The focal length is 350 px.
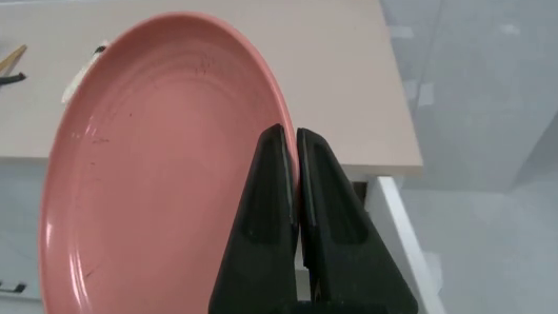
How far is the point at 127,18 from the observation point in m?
0.803

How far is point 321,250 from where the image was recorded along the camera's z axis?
8.1cm

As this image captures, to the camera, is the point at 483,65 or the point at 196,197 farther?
the point at 483,65

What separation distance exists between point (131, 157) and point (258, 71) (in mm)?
98

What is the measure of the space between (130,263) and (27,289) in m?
1.091

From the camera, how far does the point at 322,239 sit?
0.275 ft

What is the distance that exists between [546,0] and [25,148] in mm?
1117

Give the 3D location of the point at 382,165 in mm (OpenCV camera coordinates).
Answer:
(131, 11, 449)

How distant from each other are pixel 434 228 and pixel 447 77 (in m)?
0.503

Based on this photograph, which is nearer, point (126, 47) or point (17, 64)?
point (126, 47)

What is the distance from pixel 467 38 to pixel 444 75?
0.369ft

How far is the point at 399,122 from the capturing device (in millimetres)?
503

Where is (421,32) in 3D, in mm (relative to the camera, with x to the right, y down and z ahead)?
(367, -324, 902)

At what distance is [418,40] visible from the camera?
3.012ft

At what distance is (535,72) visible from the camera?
3.157ft

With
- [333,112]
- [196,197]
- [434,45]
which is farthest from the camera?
[434,45]

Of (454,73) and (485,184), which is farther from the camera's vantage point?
(485,184)

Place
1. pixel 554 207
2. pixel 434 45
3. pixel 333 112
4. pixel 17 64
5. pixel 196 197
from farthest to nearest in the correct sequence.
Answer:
1. pixel 554 207
2. pixel 434 45
3. pixel 17 64
4. pixel 333 112
5. pixel 196 197

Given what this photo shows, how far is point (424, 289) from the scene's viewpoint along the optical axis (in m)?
0.360

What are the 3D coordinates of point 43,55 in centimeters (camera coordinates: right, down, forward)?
(-50.1, -21.6, 70.7)

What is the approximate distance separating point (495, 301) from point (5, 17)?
5.079 ft

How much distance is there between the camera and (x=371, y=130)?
0.493 m

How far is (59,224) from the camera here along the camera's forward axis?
0.628 ft
